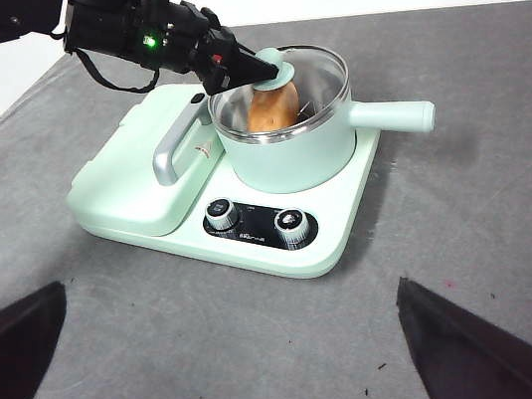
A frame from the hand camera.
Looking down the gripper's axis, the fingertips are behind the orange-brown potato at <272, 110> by 0.384 meters.
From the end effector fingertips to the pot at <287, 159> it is 0.358 meters.
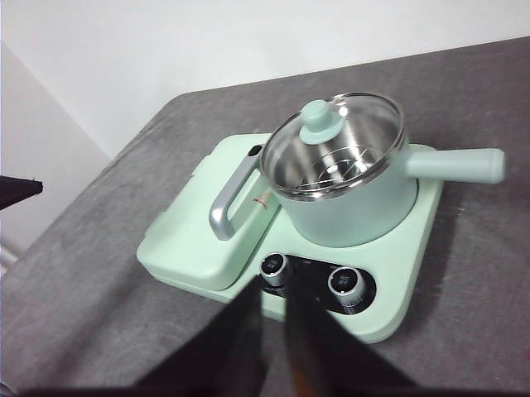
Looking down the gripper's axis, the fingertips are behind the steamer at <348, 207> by 0.232 meters.
